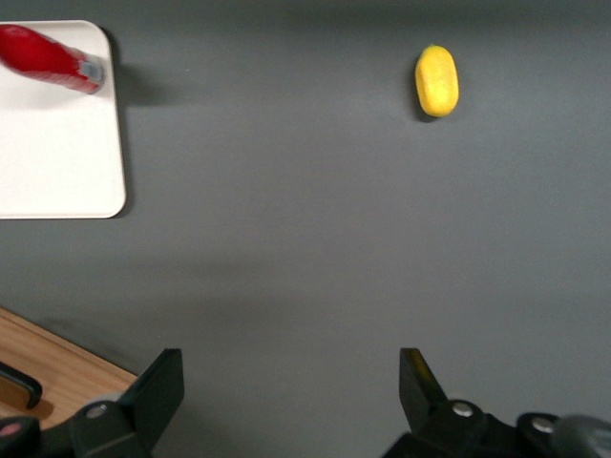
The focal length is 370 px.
Tell me which of the point at (556, 172) and the point at (28, 64) sits nearer to the lens. Reply in plain English. In the comparison between the point at (556, 172) and the point at (28, 64), the closer to the camera is the point at (28, 64).
Find the distance between the point at (334, 218) and the camera. Reply in plain English. In camera coordinates, the point at (334, 218) has a depth of 54 centimetres.
Given the point at (158, 402) and the point at (594, 174), return the one farther from the camera. Reply in plain English. Of the point at (158, 402) and the point at (594, 174), the one farther from the camera is the point at (594, 174).
Please determine how far apart the point at (73, 297) and the point at (589, 109) are. Reply in plain English. The distance from the point at (73, 297) to the point at (589, 109) is 80 centimetres.
Looking at this photo, what's the depth of the point at (73, 297)? Reply in plain English. Looking through the camera, the point at (73, 297) is about 57 centimetres away.
is the camera less than 40 centimetres away from the point at (589, 109) No
What is the true 3D distance from the point at (28, 64) to the point at (334, 218)? Reply in plain English. Going straight from the point at (28, 64) to the point at (334, 218) covers 40 centimetres.
